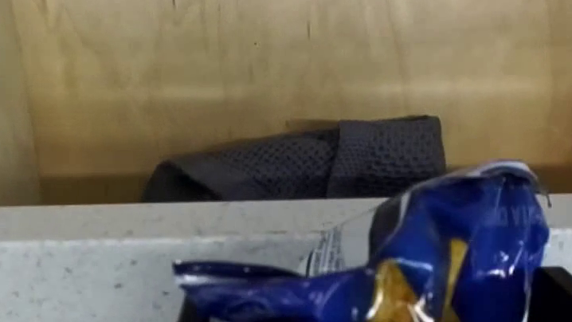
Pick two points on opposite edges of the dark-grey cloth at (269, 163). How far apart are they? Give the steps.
Real size ~ 16.1 cm
Endpoints: (154, 170), (444, 154)
Size in pixels = sqrt((444 - 154)**2 + (170 - 154)**2) = 290 px
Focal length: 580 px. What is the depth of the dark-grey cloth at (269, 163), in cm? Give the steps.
Depth = focal length * real size / size in pixels = 580 * 16.1 / 290 = 32.2 cm
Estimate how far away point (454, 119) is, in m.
0.339
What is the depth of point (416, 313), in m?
0.136
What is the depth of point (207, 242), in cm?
19.9
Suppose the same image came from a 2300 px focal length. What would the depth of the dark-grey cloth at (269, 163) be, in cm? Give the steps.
Depth = focal length * real size / size in pixels = 2300 * 16.1 / 290 = 127.7 cm
